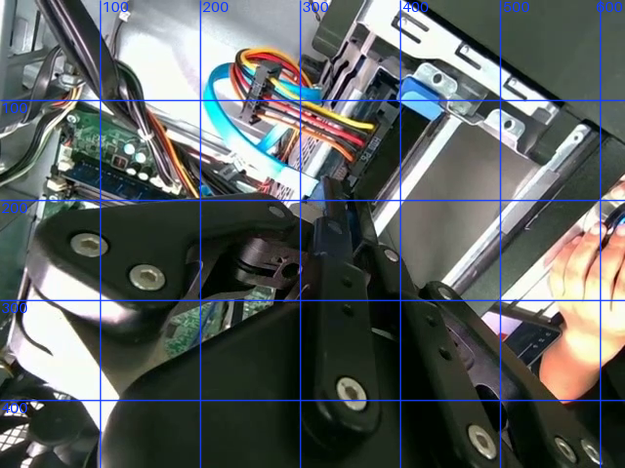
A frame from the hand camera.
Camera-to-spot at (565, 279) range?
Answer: 37.6 cm
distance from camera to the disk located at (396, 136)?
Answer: 15.8 cm
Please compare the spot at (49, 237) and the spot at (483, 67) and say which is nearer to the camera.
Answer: the spot at (49, 237)
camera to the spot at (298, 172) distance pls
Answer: 16.4 cm
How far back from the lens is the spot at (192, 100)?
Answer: 29.3 cm
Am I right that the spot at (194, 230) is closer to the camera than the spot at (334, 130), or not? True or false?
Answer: true
